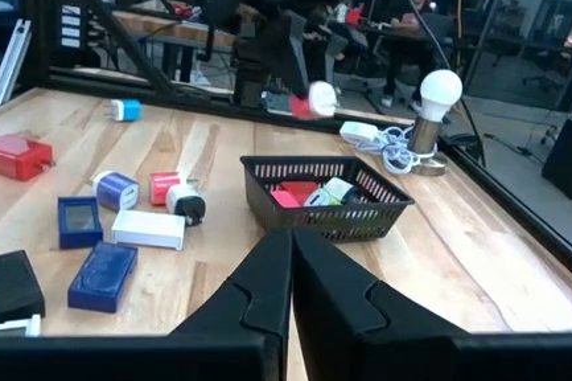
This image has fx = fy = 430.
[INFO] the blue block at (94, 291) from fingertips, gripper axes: left by 12.6 centimetres, down by 12.3 centimetres, forward by 15.7 centimetres
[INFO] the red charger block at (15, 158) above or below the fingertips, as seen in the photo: above
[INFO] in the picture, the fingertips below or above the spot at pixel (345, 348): above
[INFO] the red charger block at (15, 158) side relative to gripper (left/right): left
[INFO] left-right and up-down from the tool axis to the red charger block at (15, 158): left by 26.1 centimetres, down by 7.7 centimetres
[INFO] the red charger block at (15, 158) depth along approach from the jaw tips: 32.0 centimetres
